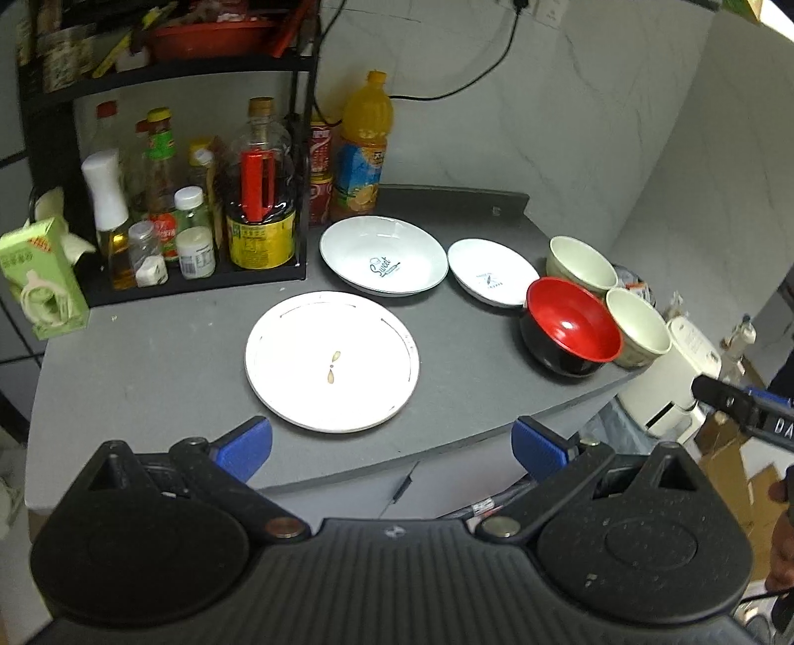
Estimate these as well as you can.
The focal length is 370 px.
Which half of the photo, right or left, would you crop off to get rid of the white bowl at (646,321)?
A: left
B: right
B

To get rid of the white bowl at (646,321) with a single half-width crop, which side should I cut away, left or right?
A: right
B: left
A

